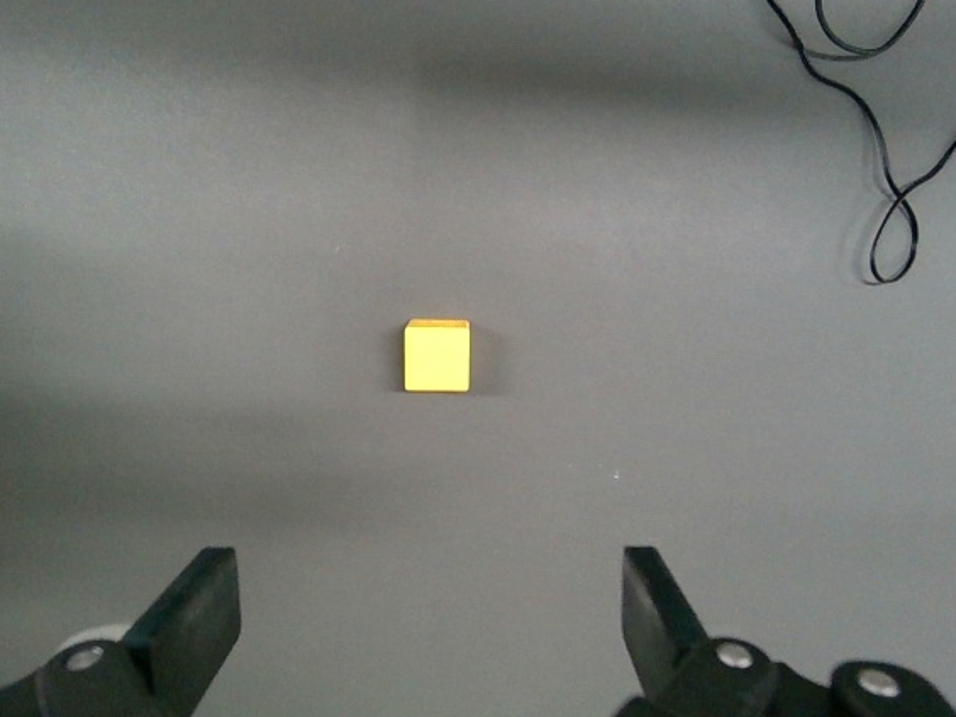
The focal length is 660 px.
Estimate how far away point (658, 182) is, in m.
0.541
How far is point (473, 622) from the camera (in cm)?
59.1
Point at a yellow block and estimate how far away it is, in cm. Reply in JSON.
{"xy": [434, 343], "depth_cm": 50.6}
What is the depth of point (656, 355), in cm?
55.9
